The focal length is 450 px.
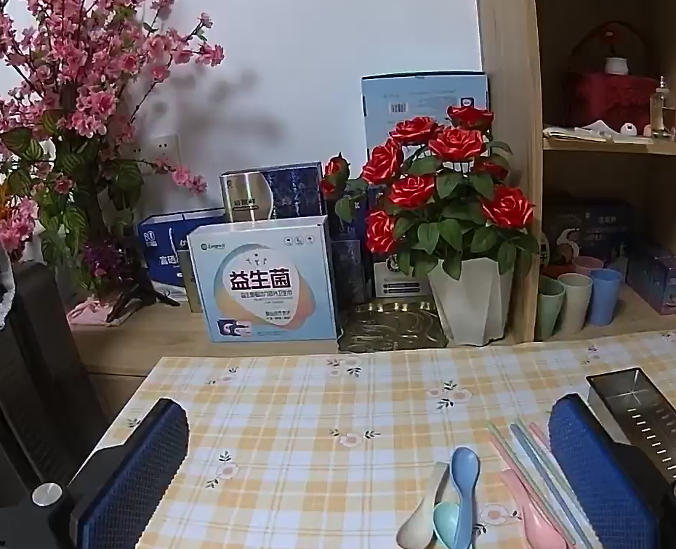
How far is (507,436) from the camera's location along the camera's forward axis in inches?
20.86

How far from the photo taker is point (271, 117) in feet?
3.37

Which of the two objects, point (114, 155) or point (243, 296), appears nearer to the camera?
point (243, 296)

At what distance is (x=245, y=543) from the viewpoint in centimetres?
41.5

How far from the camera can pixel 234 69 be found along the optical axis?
993mm

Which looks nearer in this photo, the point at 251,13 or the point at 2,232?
the point at 2,232

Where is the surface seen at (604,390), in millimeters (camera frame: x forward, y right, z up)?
(554, 386, -171)

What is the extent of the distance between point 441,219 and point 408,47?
52.1 cm

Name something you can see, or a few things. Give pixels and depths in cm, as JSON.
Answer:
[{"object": "beige spoon", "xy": [421, 523], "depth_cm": 42.2}, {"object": "pink spoon", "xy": [536, 519], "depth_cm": 39.0}, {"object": "blue spoon", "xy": [465, 479], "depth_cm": 46.3}]

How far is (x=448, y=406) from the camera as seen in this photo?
0.61 metres

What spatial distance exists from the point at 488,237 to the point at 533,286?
0.14 m

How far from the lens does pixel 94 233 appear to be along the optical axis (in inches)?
41.70

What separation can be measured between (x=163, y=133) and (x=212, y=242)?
17.41 inches

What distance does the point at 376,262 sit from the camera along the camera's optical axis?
1.02m

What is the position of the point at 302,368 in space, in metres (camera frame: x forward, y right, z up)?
(0.745, -0.060, -0.159)

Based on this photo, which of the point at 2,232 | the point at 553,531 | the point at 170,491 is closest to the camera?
the point at 553,531

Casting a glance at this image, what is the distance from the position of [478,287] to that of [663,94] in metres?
0.52

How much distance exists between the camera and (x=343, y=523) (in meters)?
0.43
